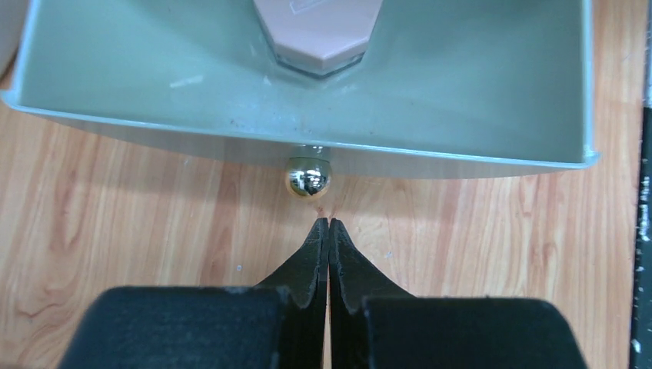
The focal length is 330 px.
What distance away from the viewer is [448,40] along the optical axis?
0.616 feet

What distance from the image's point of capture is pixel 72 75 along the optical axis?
13.5 cm

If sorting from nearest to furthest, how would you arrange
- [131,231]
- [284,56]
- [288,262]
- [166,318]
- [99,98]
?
1. [166,318]
2. [288,262]
3. [99,98]
4. [284,56]
5. [131,231]

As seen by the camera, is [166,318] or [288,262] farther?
[288,262]

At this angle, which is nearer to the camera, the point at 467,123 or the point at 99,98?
the point at 99,98

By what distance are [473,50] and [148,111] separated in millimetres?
177

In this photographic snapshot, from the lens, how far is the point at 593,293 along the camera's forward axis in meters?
0.211

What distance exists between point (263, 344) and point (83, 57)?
0.532 ft

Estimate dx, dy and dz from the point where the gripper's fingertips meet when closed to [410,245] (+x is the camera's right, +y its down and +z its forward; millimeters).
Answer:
(51, 19, 61)

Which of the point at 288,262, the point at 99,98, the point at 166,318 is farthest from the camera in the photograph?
the point at 99,98

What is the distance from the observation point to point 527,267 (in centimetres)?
21.1

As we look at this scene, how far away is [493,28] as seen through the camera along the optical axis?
171mm

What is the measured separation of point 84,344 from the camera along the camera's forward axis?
3.2 cm

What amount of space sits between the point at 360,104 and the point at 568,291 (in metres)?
0.178

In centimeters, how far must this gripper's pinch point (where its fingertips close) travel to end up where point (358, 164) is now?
3.7

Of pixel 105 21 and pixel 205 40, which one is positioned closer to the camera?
pixel 105 21

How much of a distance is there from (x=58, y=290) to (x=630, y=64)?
40.5 cm

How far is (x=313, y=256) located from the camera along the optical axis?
0.325 feet

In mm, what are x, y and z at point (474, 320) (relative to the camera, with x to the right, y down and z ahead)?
(14, 13, 33)

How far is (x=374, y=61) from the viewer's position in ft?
0.654

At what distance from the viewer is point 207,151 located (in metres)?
0.179

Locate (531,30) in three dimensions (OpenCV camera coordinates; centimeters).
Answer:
(9.3, -7.3, 15.3)

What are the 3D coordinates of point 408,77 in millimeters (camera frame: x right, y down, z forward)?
(45, -65, 196)

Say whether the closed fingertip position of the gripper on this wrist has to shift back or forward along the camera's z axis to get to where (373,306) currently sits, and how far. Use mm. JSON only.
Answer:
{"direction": "back", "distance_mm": 114}

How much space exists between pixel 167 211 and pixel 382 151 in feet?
0.494

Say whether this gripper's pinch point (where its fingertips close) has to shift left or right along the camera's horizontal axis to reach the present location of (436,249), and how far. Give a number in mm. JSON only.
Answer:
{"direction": "right", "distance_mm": 68}

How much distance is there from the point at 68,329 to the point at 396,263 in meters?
0.201
